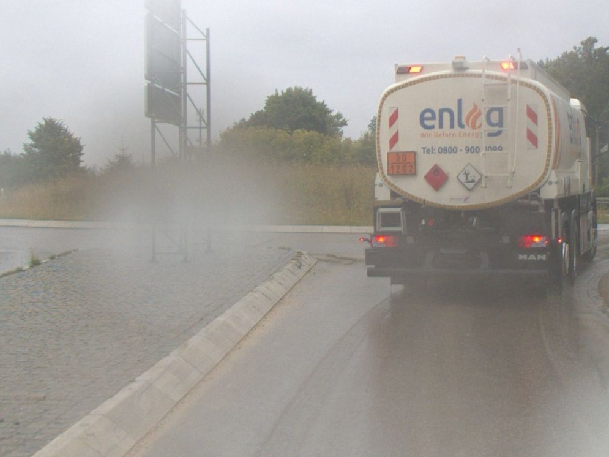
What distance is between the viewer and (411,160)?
1282 centimetres

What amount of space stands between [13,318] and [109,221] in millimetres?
18902

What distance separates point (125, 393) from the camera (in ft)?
22.2

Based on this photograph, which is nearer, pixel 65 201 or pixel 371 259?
pixel 371 259

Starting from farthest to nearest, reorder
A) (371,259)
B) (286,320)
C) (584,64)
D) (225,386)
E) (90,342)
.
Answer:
1. (371,259)
2. (584,64)
3. (286,320)
4. (90,342)
5. (225,386)

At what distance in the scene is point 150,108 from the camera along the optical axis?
15.9 meters

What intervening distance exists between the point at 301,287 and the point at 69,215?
19644mm

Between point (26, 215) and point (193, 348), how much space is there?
929 inches

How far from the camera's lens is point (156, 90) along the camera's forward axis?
53.1 ft

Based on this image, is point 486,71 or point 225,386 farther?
point 486,71

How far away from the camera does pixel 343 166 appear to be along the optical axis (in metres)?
12.9

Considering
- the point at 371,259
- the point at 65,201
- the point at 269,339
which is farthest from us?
the point at 65,201

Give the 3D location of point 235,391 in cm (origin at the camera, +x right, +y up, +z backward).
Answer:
(-50, -113, -741)

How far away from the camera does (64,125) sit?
63.1 m

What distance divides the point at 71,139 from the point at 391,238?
52.3 metres

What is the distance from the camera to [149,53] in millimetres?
15843

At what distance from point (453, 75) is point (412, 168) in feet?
4.17

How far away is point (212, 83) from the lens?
709 inches

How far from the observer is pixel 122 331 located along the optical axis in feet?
30.4

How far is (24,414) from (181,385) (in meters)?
1.38

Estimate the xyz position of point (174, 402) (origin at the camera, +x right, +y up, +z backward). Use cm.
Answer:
(-88, -113, -698)

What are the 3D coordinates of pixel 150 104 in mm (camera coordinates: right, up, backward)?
(-2403, 1859, -15838)

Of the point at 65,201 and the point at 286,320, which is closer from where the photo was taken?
the point at 286,320
